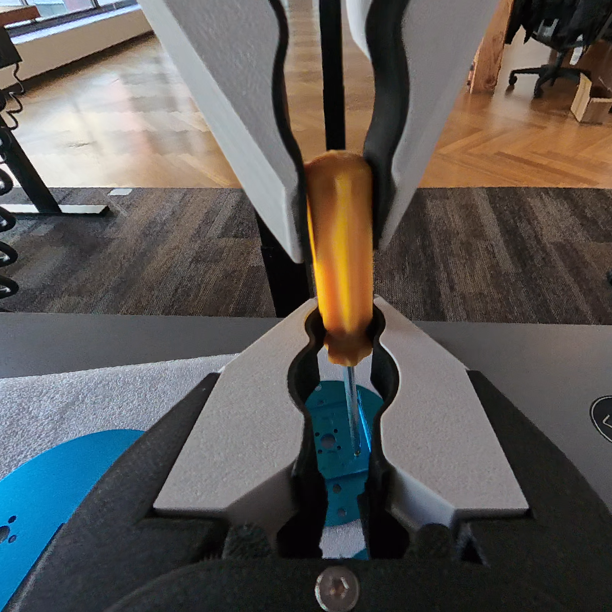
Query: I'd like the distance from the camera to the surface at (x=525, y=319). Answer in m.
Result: 1.157
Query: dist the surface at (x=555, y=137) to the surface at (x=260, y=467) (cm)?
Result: 292.7
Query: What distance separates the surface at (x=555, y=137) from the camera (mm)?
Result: 2245
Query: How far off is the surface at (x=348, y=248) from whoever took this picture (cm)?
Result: 9.3
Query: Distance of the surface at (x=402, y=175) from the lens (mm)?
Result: 84
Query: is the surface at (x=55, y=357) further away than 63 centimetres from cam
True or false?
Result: false
